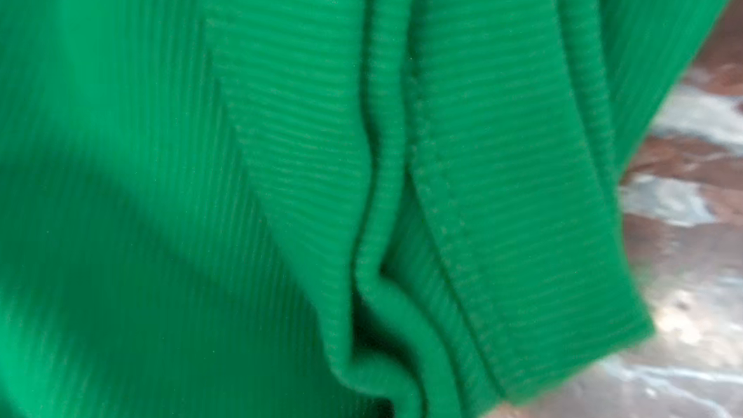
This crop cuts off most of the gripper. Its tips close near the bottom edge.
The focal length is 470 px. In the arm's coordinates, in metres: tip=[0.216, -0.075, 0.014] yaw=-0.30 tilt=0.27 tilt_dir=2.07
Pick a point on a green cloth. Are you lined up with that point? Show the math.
Green cloth: pixel (233, 24)
Going straight down, the gripper lands at: (433, 375)
Offset right in the picture ~ -0.021 m
Offset up in the picture ~ 0.072 m
Picture right, in the arm's axes = (cos(yaw), sin(yaw)) = (cos(-0.30), sin(-0.30)) = (0.955, -0.296)
Picture up, in the arm's axes = (-sin(yaw), cos(yaw)) = (0.296, 0.955)
Move = offset right * picture right + offset up * picture up = -0.021 * (0.955, -0.296) + 0.072 * (0.296, 0.955) = (0.001, 0.075) m
New position = tip + move = (0.216, -0.075) + (0.001, 0.075) = (0.217, 0.000) m
Length of the move = sqrt(0.001**2 + 0.075**2) = 0.075 m
Lined up (within 0.02 m)? 0.075 >= 0.02, so no
